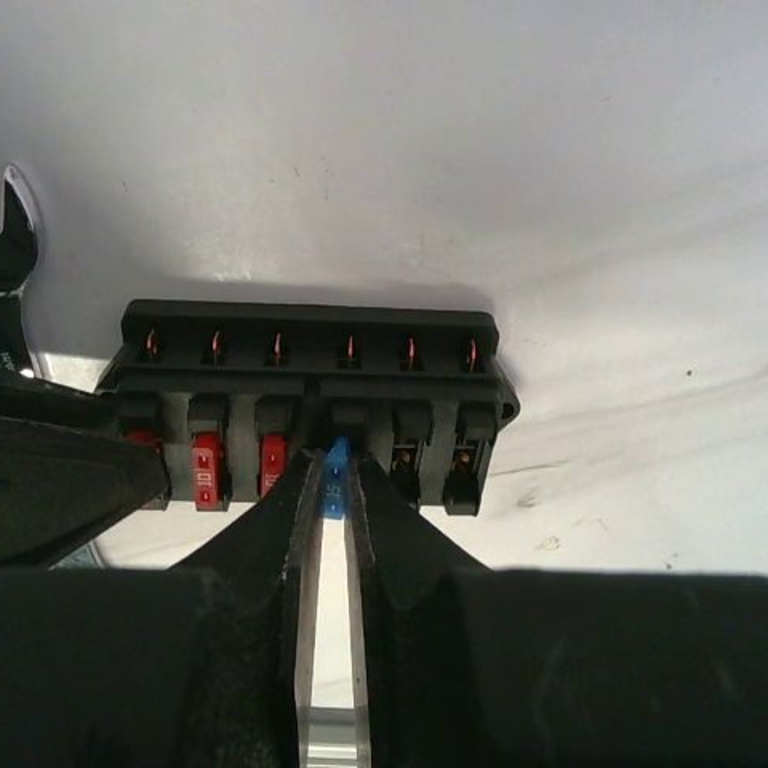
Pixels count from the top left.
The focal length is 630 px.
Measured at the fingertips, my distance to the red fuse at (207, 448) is 1.1 inches.
